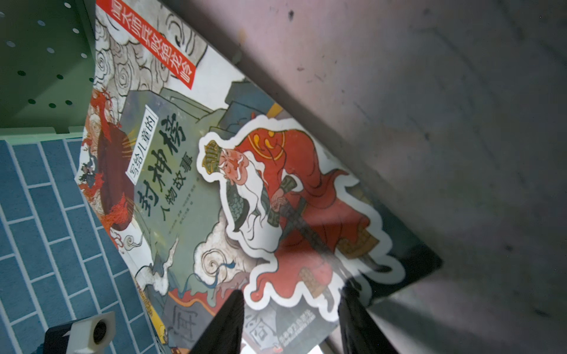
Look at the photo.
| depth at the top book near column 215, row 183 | 4 inches |
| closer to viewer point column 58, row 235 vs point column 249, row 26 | point column 249, row 26 |
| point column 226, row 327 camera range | 3 inches |
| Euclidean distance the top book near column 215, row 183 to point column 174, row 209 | 2 inches |
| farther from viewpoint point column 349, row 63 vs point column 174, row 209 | point column 174, row 209 |
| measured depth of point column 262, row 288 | 4 inches |
